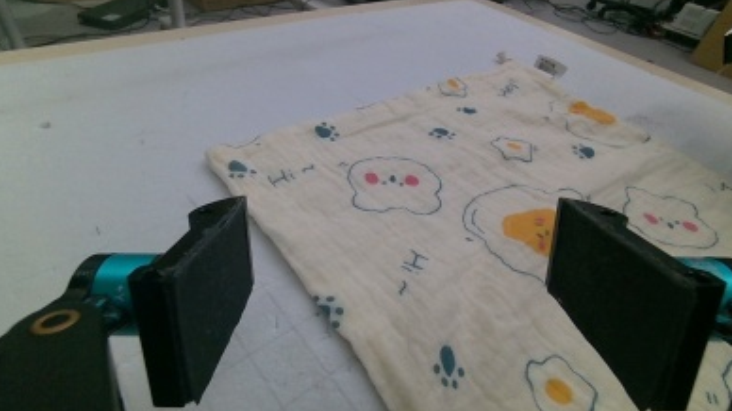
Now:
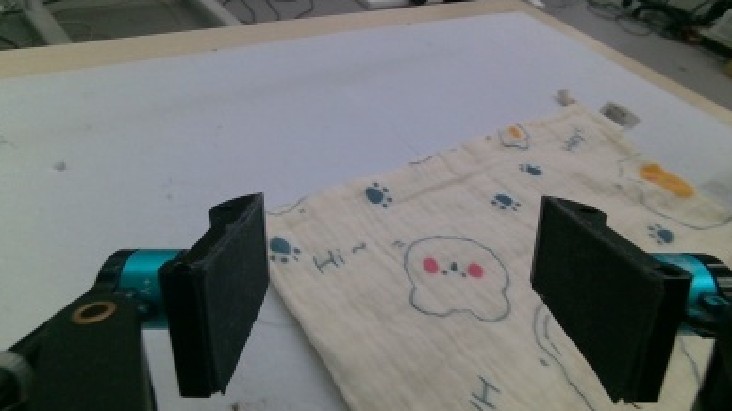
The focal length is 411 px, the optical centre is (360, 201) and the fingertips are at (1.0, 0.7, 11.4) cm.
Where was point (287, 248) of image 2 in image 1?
[244, 169]
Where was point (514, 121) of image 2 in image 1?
[452, 75]
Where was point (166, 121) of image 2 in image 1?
[140, 91]
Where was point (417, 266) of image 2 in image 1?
[359, 179]
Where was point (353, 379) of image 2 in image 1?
[299, 252]
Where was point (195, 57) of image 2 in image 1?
[165, 45]
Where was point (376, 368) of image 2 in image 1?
[320, 245]
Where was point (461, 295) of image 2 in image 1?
[398, 197]
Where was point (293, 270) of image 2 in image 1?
[249, 184]
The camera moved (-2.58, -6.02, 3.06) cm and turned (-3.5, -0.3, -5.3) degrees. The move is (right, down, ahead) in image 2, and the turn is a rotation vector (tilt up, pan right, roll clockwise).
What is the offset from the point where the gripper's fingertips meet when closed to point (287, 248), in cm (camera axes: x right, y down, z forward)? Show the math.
Match in image 1: (244, 169)
Lens distortion: small
Without the rotation = (244, 169) rotated by (3.5, 0.3, 5.3) degrees = (250, 133)
Parallax in y = 133 - 248 = -115 px
Pixels from centre = 133 - 201 = -68 px
Depth = (focal length * move down - pixels from centre * move ahead) / parallax = (411 * (-6.02) - (-68) * 3.06) / (-115) = (-2474.22 - (-208.08)) / (-115) = -2266.14 / (-115) = 19.7 cm
Right of the camera = (x - centre x) * depth / focal length = (287 - 360) * 19.7 / 411 = -3.5 cm
Down from the camera = (y - centre y) * depth / focal length = (248 - 201) * 19.7 / 411 = 2.3 cm
Offset = (right, down, depth) - fingertips = (-3.5, 2.3, 19.7) - (1.0, 0.7, 11.4) = (-4.5, 1.6, 8.3) cm
Between the fingers? no
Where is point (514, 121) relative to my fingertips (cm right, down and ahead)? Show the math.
Match in image 1: (452, 75)
Lens distortion: small
Without the rotation = (452, 75) rotated by (3.5, 0.3, 5.3) degrees = (469, 56)
Parallax in y = 56 - 121 = -65 px
Pixels from centre = 56 - 201 = -145 px
Depth = (focal length * move down - pixels from centre * move ahead) / parallax = (411 * (-6.02) - (-145) * 3.06) / (-65) = (-2474.22 - (-443.7)) / (-65) = -2030.52 / (-65) = 31.2 cm
Right of the camera = (x - centre x) * depth / focal length = (514 - 360) * 31.2 / 411 = 11.7 cm
Down from the camera = (y - centre y) * depth / focal length = (121 - 201) * 31.2 / 411 = -6.1 cm
Offset = (right, down, depth) - fingertips = (11.7, -6.1, 31.2) - (1.0, 0.7, 11.4) = (10.7, -6.8, 19.8) cm
Between the fingers? no
